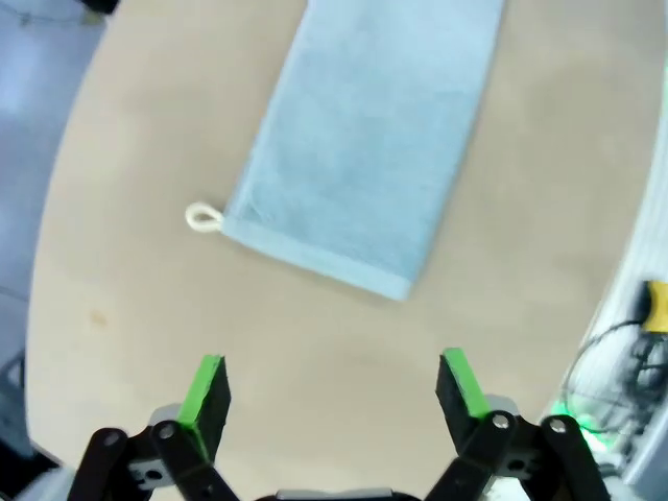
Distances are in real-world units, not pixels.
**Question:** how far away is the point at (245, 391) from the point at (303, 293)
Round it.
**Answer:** I'd say 12 centimetres.

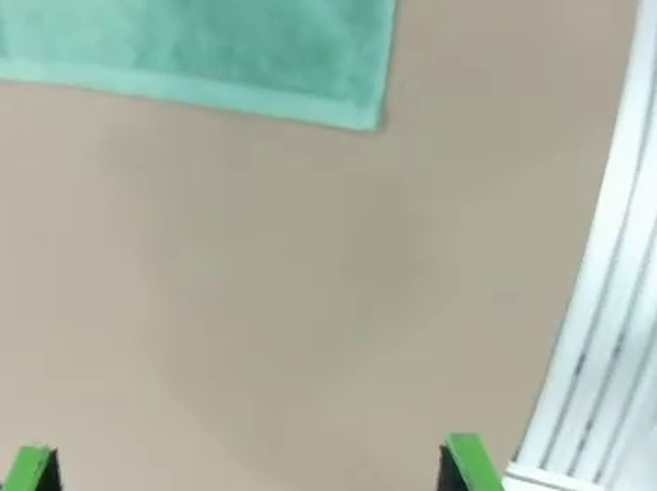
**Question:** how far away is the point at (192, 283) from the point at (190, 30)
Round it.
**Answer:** I'd say 19 centimetres.

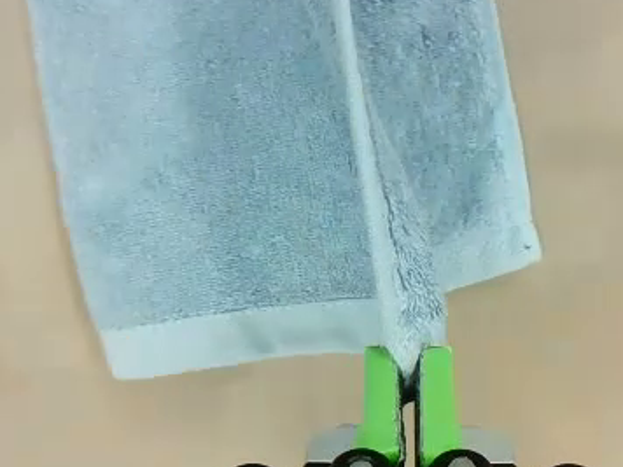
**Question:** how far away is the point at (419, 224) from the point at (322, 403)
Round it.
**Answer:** I'd say 8 centimetres.

